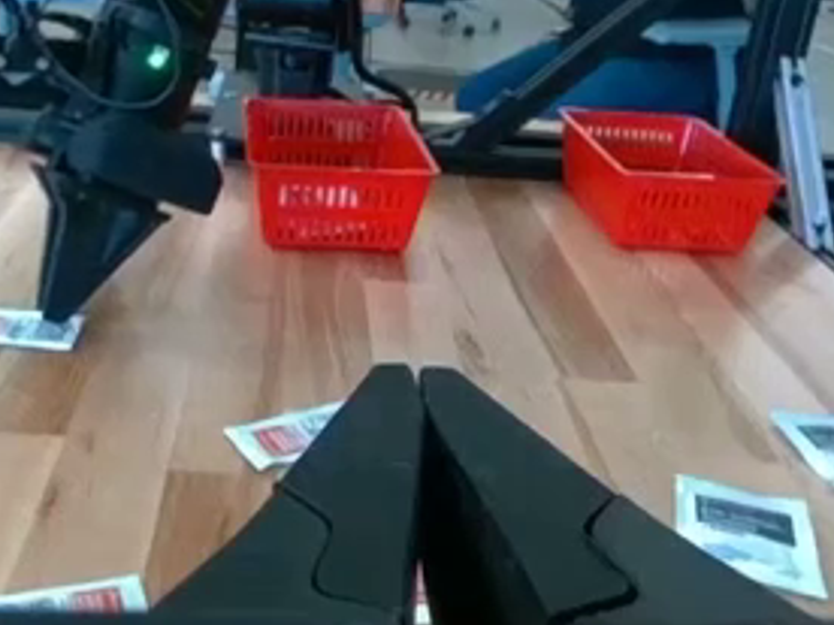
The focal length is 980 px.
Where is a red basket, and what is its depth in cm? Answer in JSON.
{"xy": [327, 185], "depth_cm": 59.6}
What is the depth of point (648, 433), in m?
0.45
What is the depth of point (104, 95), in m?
0.45
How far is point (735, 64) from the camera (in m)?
0.77
